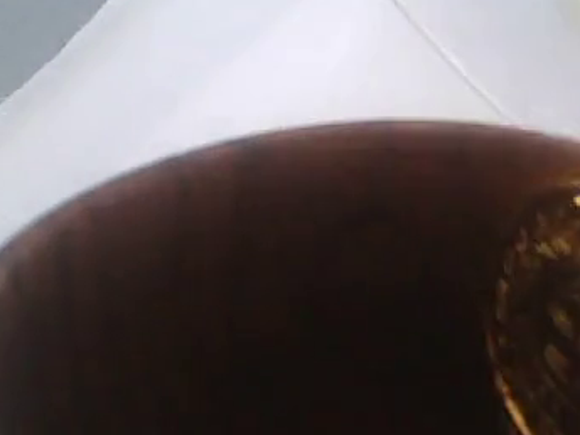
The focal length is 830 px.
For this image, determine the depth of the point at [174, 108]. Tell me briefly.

About 55.4 cm from the camera.

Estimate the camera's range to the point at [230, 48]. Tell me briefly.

About 55.5 cm from the camera.

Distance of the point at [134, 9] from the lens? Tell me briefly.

60.9 cm, roughly.

